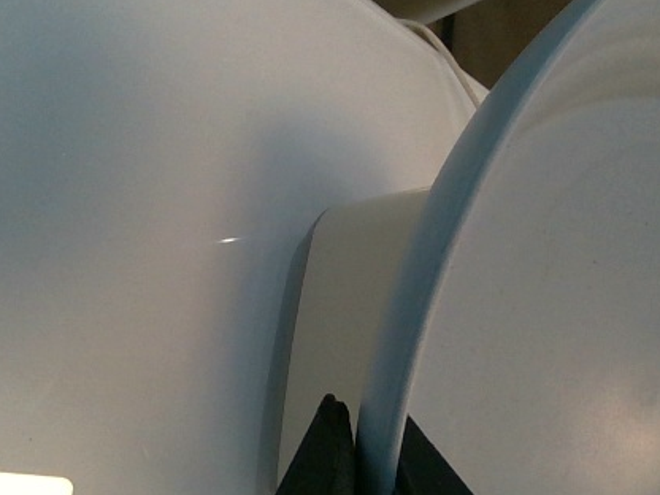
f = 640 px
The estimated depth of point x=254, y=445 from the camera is 436 mm.
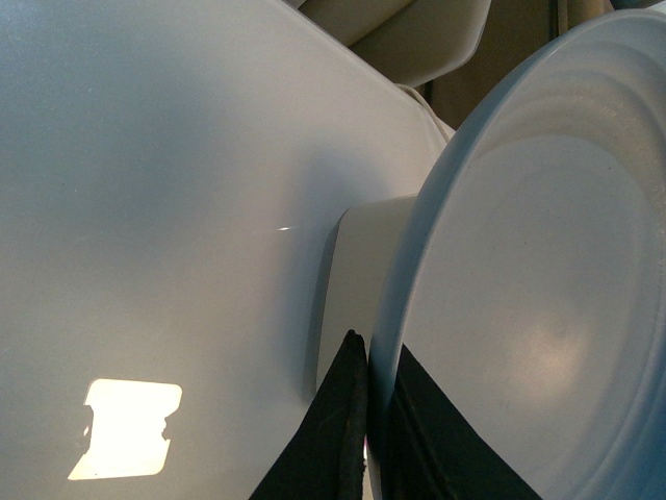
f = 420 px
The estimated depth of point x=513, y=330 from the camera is 135 mm.
